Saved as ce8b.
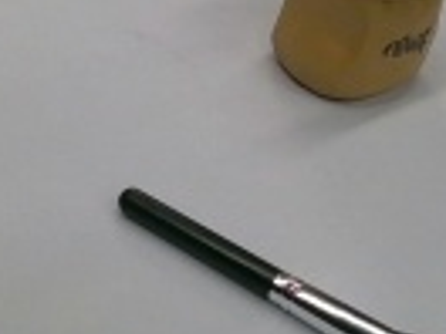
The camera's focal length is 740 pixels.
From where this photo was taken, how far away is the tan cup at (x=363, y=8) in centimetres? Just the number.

35

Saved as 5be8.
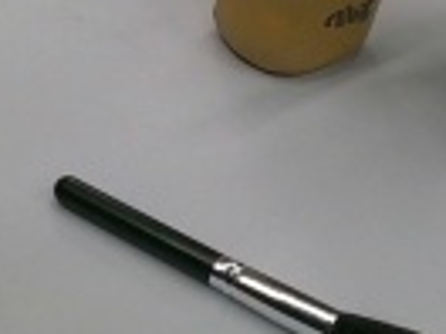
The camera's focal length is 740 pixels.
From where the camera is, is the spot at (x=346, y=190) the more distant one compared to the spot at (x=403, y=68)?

No

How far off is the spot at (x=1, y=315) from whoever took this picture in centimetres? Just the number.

25

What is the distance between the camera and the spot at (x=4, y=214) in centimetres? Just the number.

28

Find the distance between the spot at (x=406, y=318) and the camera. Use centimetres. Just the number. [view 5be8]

27

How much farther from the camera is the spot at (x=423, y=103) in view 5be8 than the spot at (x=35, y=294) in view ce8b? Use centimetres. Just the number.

10

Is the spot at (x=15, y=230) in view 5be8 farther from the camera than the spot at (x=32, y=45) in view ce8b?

No

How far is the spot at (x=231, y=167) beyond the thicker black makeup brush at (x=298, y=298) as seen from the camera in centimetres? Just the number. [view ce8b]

6

